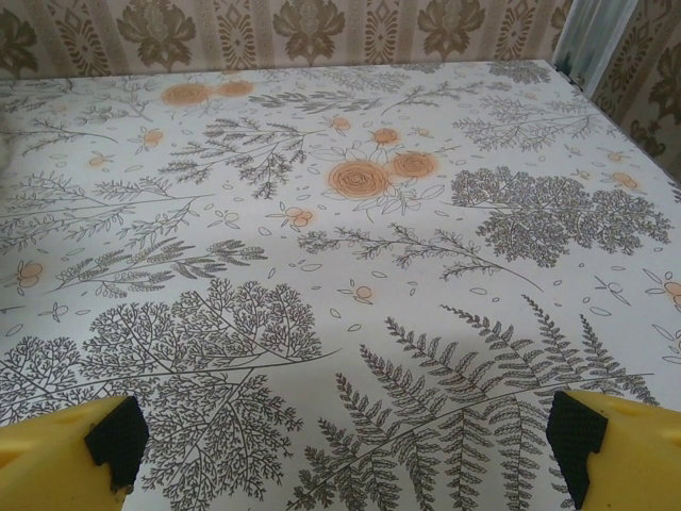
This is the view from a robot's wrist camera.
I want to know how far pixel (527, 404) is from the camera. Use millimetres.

I'd say 173 mm.

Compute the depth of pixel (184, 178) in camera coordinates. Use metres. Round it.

0.27 m from the camera.

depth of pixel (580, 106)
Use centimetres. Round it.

The depth is 35 cm.

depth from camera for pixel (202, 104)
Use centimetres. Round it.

It's roughly 33 cm from the lens.

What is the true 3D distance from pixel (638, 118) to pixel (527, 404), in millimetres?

Close to 357 mm.

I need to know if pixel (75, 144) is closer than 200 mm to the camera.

No

